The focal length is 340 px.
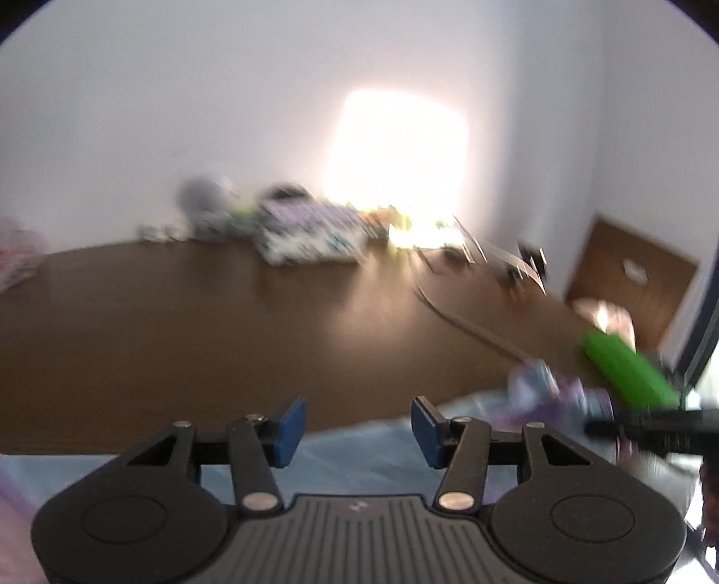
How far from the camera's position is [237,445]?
0.083 metres

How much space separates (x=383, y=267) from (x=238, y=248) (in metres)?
0.259

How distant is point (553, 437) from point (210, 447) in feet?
0.329

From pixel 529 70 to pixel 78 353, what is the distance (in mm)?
1217

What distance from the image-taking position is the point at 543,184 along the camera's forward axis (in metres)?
0.927

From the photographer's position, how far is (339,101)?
60.7 centimetres

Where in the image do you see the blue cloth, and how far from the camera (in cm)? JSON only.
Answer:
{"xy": [360, 454], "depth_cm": 19.9}

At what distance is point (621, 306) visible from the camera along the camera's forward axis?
73.4cm

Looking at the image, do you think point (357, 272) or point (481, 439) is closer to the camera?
point (481, 439)

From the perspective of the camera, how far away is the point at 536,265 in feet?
1.891

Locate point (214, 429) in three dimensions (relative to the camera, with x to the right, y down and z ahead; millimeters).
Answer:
(-98, 70, 202)

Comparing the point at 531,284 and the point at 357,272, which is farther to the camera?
the point at 531,284

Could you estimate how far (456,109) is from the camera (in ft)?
2.308

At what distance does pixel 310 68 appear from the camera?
54.4 cm

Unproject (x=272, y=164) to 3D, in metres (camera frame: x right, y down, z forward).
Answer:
(-0.182, -0.337, 0.628)

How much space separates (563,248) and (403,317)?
1077mm

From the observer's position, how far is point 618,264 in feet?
2.442

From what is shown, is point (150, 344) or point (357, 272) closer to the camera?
point (150, 344)
